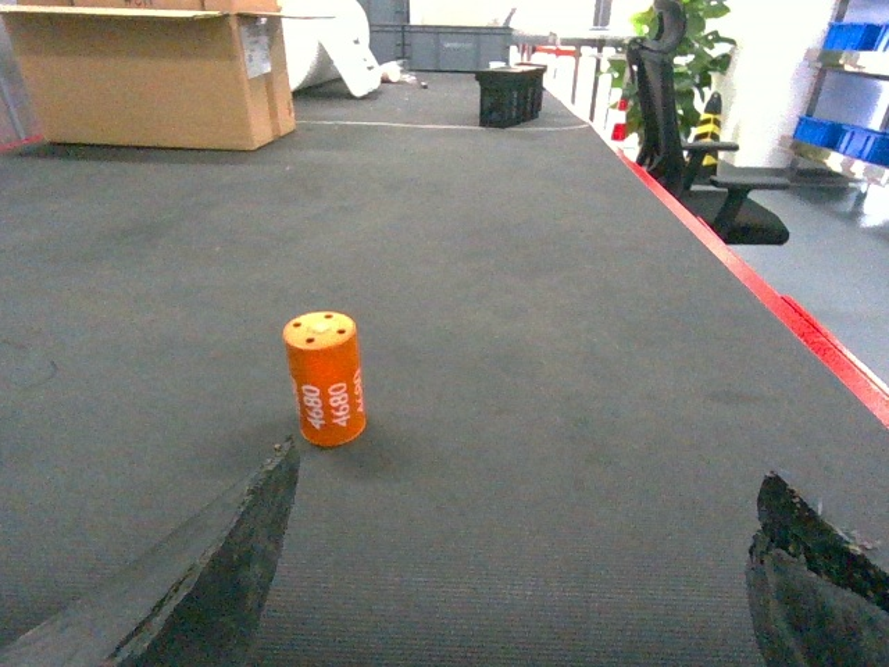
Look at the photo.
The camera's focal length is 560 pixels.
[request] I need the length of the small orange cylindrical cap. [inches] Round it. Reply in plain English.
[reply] Along its longest axis, the small orange cylindrical cap measures 3 inches.
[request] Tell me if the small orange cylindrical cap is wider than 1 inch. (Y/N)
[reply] Y.
